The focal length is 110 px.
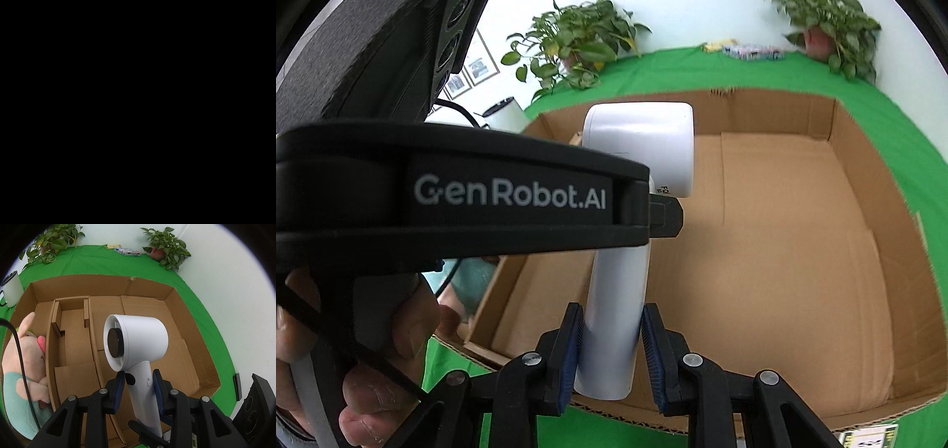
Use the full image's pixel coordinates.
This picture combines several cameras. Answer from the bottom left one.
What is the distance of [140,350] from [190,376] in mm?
232

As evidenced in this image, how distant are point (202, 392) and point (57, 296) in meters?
0.483

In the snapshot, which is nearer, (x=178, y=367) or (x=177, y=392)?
(x=177, y=392)

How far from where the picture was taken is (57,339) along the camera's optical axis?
0.159 metres

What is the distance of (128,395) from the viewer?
18.3 cm

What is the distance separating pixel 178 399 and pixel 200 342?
255 millimetres

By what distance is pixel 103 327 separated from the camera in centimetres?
23.2

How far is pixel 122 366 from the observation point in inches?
3.74

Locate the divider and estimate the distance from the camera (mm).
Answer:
[92, 334], 156 mm

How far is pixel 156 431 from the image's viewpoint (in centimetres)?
9.5

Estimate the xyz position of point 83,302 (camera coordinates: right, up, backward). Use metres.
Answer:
(-0.115, 0.084, -0.185)

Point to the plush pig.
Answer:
(29, 351)

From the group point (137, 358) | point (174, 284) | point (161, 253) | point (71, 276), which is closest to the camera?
point (137, 358)

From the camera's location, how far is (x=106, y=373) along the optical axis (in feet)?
0.605

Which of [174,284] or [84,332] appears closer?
[84,332]

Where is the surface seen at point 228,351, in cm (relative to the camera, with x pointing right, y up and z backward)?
(57.0, -5.1, -49.4)

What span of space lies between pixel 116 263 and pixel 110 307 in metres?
0.380

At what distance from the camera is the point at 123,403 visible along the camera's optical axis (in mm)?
173

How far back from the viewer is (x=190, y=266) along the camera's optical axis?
24.43 inches
